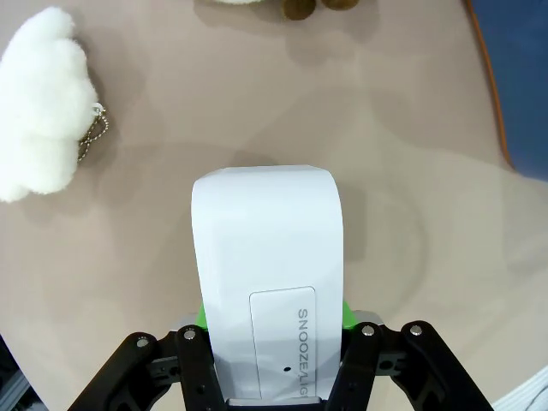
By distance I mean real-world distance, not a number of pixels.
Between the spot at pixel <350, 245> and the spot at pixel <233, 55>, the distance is 4.9 inches.
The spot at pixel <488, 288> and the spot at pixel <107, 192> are 10.5 inches apart.
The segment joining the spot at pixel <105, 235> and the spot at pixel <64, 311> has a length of 2.8 inches.
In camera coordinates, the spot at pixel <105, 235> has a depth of 6.4 inches.
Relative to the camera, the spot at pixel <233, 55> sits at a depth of 5.9 inches.
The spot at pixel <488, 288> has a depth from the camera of 7.5 inches.
